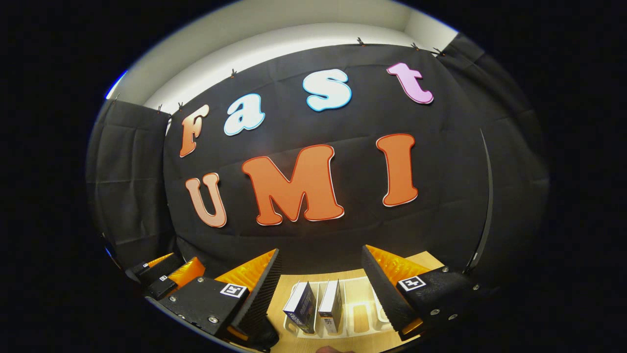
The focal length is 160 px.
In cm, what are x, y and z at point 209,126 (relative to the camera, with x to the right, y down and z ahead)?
(-49.3, -28.9, 57.3)

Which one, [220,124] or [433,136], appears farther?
[220,124]

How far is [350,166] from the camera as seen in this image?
51.2cm

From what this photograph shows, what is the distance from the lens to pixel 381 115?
18.90 inches

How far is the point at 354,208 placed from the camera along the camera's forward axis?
54.3 centimetres

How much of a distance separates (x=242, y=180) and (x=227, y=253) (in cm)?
49.2

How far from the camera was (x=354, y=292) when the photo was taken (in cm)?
36.4

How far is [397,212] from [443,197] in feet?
0.826

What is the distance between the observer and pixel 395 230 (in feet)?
1.839

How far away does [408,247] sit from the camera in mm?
588

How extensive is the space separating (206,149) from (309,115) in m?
0.488

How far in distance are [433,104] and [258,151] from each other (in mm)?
773

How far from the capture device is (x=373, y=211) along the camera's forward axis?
1.778 ft

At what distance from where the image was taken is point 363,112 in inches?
19.16

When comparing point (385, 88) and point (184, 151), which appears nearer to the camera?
point (385, 88)

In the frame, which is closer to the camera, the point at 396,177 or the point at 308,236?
the point at 396,177

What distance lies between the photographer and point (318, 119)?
509 mm

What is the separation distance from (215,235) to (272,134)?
0.623 m

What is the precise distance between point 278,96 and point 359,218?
62.2 cm

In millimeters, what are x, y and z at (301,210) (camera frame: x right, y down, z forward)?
(-45, 119, 554)

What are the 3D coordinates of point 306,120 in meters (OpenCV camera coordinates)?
(-0.028, -0.240, 0.515)
